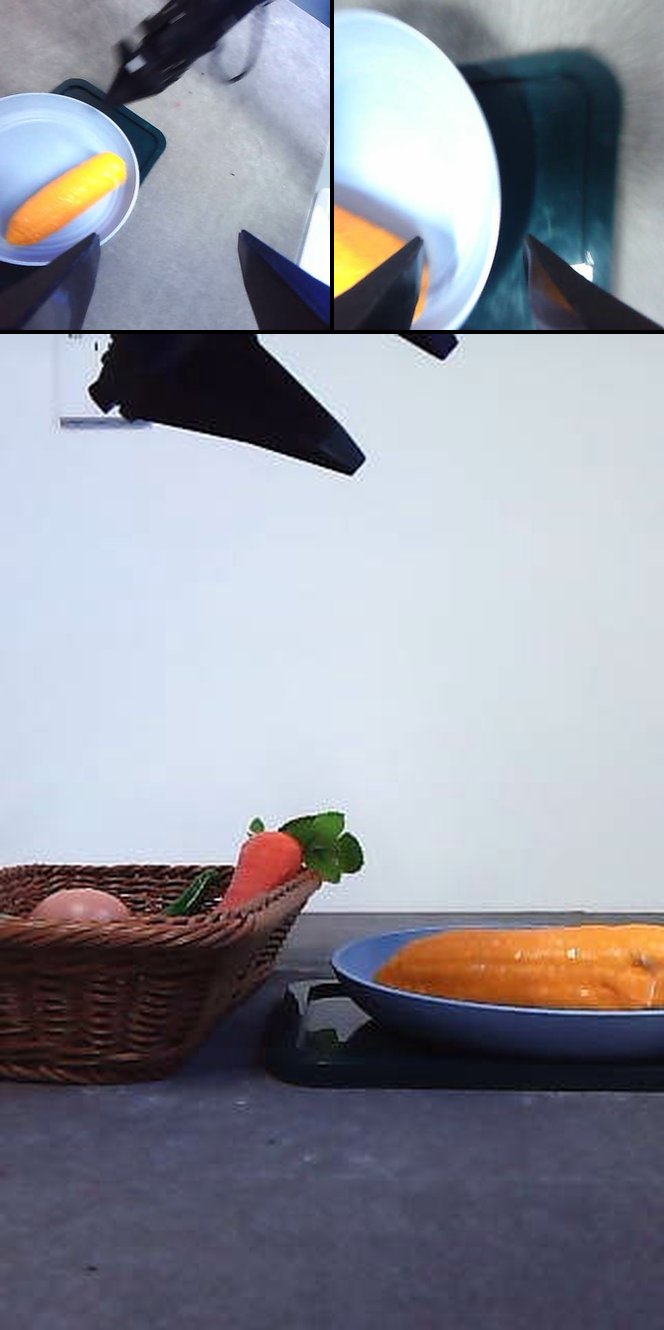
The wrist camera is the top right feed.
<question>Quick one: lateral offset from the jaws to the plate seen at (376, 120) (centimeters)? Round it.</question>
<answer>6cm to the left.</answer>
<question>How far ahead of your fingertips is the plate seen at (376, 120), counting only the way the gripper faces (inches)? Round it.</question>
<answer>4in.</answer>
